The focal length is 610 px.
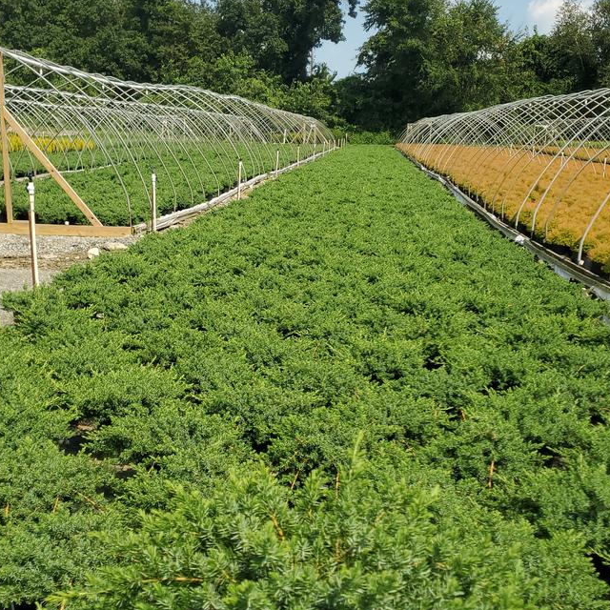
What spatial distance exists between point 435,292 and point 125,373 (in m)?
3.87

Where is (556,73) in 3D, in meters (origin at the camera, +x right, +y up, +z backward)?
(22.17, 20.41, -53.36)

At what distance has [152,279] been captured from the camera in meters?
7.98

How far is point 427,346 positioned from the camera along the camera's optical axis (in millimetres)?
6088

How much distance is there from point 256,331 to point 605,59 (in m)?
54.8

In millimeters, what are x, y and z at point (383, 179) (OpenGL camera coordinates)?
(2630, 4183, -20373)

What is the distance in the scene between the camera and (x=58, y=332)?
6.18 m

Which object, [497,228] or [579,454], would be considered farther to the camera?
[497,228]

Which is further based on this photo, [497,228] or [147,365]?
[497,228]

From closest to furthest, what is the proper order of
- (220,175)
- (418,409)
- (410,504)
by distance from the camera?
(410,504) < (418,409) < (220,175)

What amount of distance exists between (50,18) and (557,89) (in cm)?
4588

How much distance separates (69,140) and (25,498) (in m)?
25.9

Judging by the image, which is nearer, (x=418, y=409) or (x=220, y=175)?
(x=418, y=409)

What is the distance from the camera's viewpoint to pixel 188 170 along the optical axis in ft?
66.8

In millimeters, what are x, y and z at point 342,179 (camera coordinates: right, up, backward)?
(1217, 4029, -19674)

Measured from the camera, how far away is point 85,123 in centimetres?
1525

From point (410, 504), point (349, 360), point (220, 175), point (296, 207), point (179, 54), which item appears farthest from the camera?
point (179, 54)

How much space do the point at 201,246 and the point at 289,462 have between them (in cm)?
610

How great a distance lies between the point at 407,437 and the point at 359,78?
60.8 metres

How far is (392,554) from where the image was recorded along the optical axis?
205 cm

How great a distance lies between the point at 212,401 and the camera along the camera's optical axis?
4.73 metres

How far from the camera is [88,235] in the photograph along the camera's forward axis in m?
13.3

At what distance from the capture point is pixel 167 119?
20.8 m
